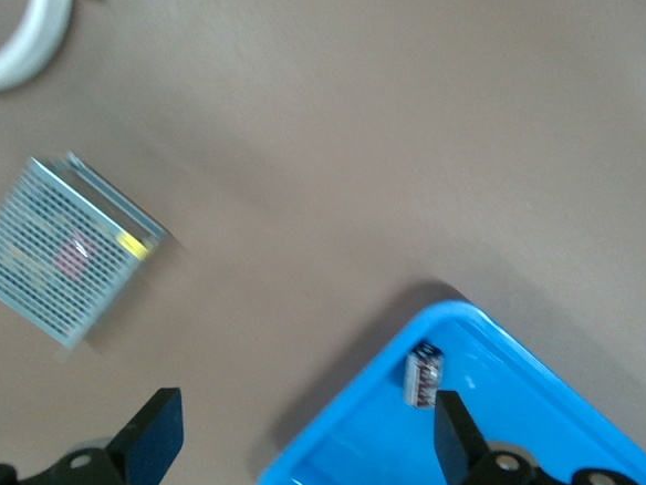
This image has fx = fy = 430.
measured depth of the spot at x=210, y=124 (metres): 0.34
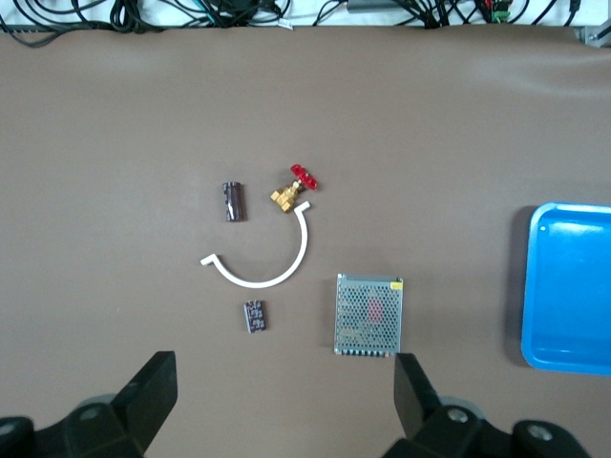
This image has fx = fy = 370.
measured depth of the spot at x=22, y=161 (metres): 0.63
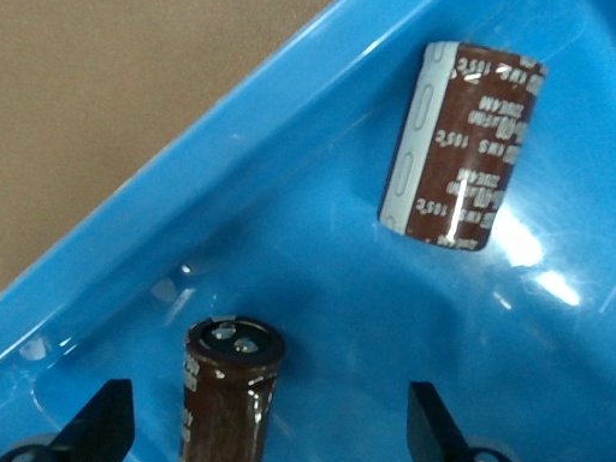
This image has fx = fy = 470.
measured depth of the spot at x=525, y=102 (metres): 0.10
